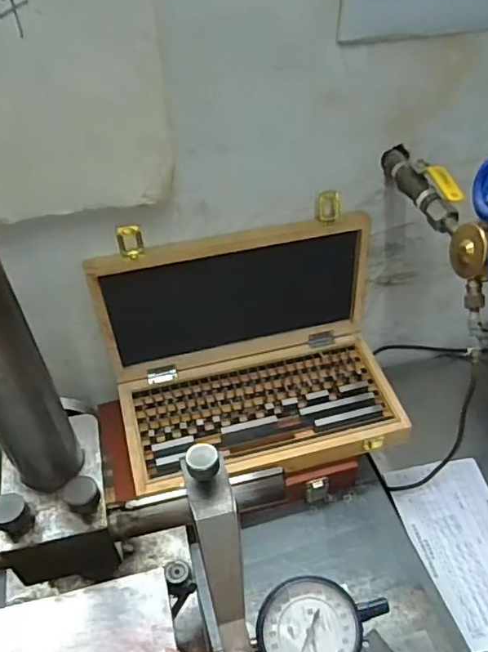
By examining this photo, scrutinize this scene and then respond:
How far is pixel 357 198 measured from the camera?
0.726 metres

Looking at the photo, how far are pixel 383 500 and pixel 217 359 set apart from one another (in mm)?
291

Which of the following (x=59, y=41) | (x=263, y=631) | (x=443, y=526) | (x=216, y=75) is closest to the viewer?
(x=263, y=631)

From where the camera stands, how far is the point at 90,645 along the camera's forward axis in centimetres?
30.2

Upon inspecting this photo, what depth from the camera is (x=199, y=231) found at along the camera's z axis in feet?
2.217

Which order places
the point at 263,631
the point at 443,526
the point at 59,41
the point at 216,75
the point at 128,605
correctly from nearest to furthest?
the point at 263,631 < the point at 128,605 < the point at 59,41 < the point at 216,75 < the point at 443,526

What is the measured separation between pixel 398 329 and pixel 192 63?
511 millimetres

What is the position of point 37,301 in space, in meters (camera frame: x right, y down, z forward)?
(-0.246, -0.026, 0.717)

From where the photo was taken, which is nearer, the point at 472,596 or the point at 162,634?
the point at 162,634

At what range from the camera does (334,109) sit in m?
0.645

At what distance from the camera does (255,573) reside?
65.3 cm

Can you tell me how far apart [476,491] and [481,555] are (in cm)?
10.1

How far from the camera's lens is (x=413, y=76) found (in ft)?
2.106

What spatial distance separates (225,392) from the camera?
2.453ft

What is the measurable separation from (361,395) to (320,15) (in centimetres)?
41.8

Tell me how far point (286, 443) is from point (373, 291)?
0.903ft

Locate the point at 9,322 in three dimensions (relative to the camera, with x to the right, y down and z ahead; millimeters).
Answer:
(-111, 0, 283)

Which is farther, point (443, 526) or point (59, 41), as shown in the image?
point (443, 526)

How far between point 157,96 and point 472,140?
0.405 meters

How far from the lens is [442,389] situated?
0.948 m

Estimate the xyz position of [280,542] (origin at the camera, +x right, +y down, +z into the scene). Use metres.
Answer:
(0.046, 0.272, 0.687)

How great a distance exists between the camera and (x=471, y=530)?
0.721 m
